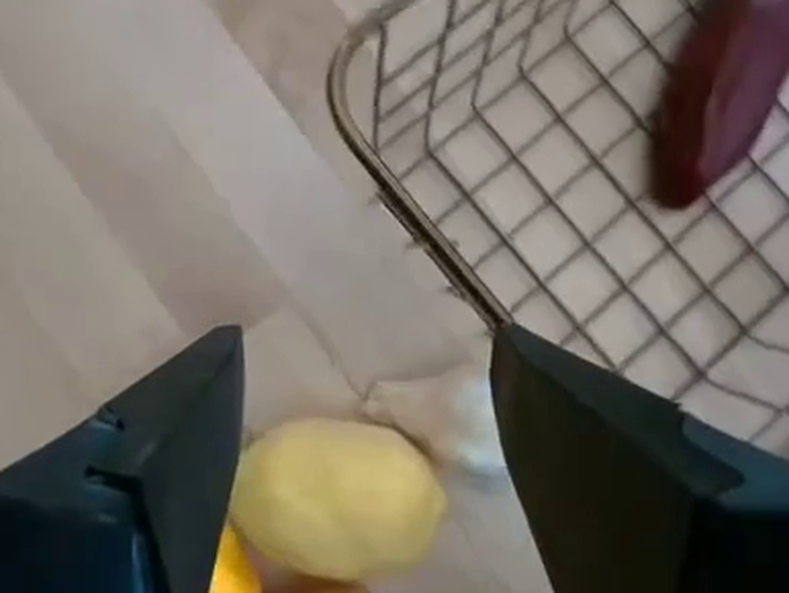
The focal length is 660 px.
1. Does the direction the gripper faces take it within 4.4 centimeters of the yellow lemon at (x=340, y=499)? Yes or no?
no
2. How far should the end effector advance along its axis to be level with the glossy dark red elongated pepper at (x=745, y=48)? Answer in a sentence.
The glossy dark red elongated pepper at (x=745, y=48) is 17.8 centimeters ahead.
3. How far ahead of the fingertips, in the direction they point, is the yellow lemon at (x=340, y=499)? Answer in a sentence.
That'd be 8.4 centimeters.
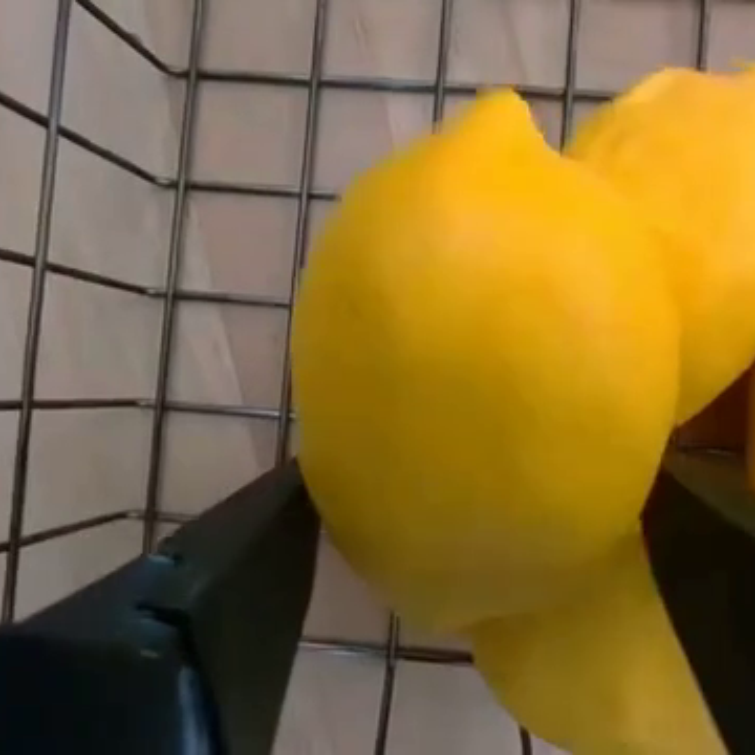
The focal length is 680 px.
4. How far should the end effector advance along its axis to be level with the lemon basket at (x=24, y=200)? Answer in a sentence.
The lemon basket at (x=24, y=200) is 7.1 centimeters ahead.
